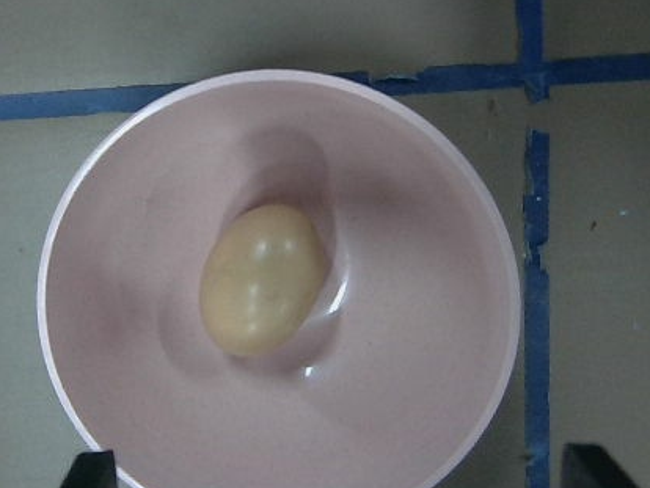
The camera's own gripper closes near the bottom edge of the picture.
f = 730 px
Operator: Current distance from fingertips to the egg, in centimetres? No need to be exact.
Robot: 11 centimeters
